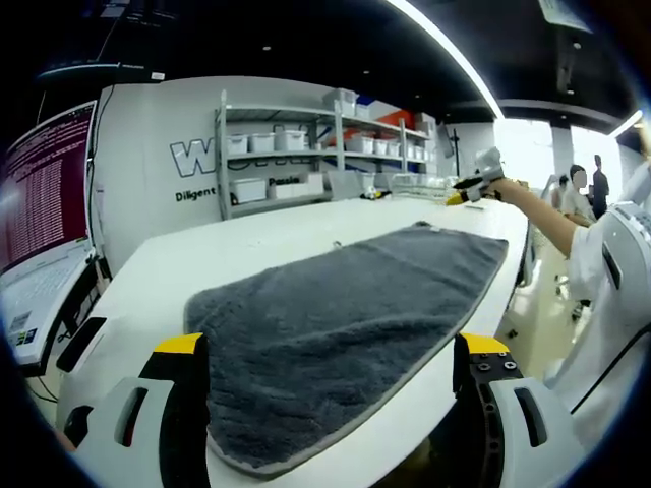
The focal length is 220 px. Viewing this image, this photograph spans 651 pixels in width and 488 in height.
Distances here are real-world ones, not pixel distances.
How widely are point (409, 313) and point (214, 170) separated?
2.800m

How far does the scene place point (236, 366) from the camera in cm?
17.5

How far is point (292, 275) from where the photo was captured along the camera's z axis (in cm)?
38.2

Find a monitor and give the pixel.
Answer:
[46, 193]

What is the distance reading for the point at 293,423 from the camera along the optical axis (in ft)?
0.386

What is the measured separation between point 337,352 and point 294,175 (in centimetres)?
311.2

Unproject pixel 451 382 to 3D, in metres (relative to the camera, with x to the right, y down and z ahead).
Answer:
(0.112, 0.129, 0.144)

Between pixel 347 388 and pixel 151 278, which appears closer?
pixel 347 388

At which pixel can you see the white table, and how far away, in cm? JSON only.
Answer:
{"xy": [214, 259], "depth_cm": 49.2}

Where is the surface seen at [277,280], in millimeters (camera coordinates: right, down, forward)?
(-92, 65, 365)

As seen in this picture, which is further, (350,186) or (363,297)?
(350,186)

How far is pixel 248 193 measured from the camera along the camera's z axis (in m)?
2.339

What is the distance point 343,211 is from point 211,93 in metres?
2.651

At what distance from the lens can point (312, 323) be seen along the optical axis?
24.5 cm

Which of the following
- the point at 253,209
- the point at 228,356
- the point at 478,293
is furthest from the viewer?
the point at 253,209

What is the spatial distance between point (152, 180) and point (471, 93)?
601.4 cm

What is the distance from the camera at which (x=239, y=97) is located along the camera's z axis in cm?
227.1

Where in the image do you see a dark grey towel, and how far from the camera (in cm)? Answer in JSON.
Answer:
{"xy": [336, 325], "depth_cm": 23.9}

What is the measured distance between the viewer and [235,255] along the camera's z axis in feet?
1.697

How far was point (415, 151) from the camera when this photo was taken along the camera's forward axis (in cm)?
380.6
